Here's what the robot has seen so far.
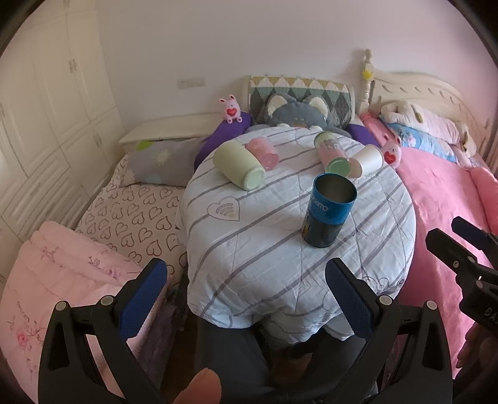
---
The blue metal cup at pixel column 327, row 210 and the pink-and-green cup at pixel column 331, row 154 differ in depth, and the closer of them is the blue metal cup.
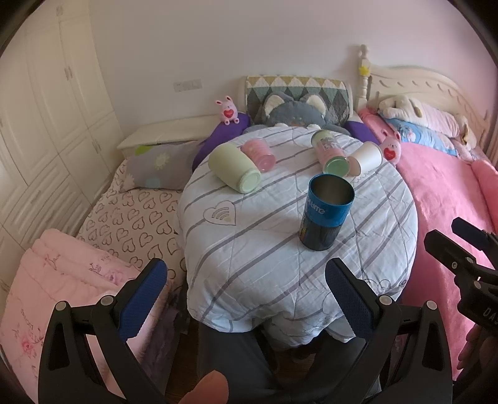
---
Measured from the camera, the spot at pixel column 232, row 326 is 360mm away.
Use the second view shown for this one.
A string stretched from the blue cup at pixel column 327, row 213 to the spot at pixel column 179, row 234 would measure 397mm.
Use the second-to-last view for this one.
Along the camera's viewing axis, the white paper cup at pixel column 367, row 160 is 387mm out.
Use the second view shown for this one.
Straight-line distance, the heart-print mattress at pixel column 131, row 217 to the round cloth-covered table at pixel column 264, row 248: 992mm.
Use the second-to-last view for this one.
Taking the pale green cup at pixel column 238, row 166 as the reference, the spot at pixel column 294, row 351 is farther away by 255mm.
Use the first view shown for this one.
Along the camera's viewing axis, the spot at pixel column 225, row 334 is 362mm out.
